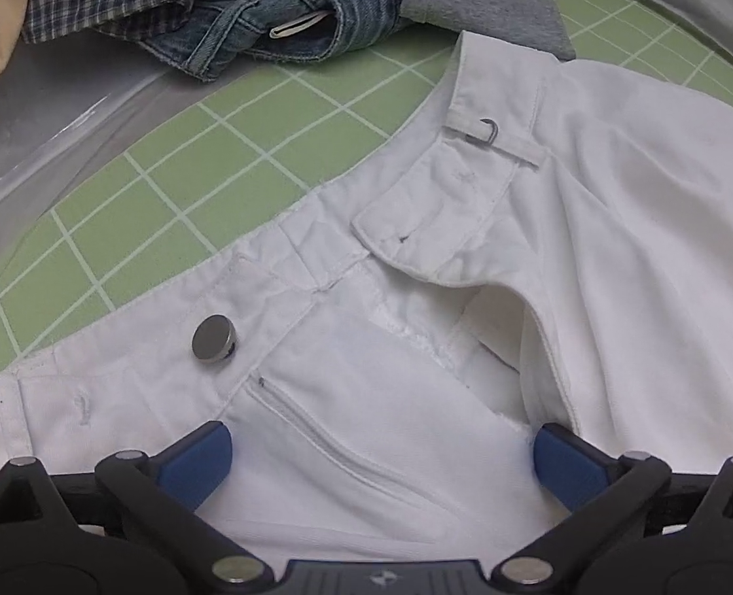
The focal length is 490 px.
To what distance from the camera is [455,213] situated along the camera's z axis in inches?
6.88

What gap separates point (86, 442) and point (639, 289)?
192mm

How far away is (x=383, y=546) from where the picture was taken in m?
0.118

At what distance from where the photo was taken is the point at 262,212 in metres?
0.190

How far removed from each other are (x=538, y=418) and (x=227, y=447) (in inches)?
3.58

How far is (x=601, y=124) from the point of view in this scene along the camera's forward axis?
182 millimetres

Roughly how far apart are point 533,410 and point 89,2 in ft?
0.945

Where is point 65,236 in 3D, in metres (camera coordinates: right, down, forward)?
(-0.135, -0.028, 0.188)

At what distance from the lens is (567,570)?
0.187ft

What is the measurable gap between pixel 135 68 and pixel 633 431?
292 millimetres

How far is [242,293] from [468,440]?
8.7cm

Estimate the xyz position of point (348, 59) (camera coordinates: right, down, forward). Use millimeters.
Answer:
(-10, -126, 237)

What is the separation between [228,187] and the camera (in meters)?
0.197

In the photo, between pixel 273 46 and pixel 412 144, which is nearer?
pixel 412 144

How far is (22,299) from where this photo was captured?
0.174m

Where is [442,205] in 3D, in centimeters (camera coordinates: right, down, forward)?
(2.8, -3.4, 17.7)

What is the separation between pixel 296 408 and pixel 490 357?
0.217 ft

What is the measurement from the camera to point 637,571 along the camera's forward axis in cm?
5.2

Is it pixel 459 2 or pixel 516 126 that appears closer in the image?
pixel 516 126

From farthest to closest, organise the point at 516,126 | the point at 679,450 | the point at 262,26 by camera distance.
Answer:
the point at 262,26
the point at 516,126
the point at 679,450

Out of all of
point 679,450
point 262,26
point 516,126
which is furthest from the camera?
point 262,26

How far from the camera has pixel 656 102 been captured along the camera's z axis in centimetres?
18.5
